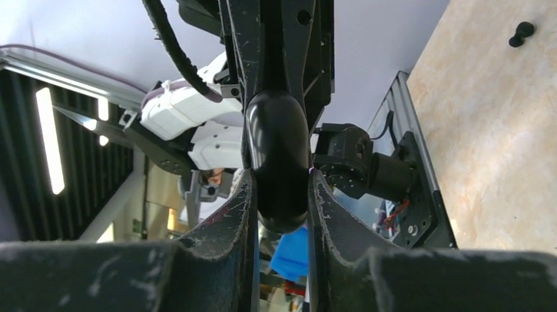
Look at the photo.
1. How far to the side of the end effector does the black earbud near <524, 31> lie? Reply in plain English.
It's 23.5 cm right.
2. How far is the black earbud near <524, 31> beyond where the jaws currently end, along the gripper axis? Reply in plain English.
Close to 21.1 cm.
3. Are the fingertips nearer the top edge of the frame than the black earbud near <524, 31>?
No.
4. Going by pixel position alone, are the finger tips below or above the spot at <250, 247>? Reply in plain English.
In the photo, the finger tips are above the spot at <250, 247>.
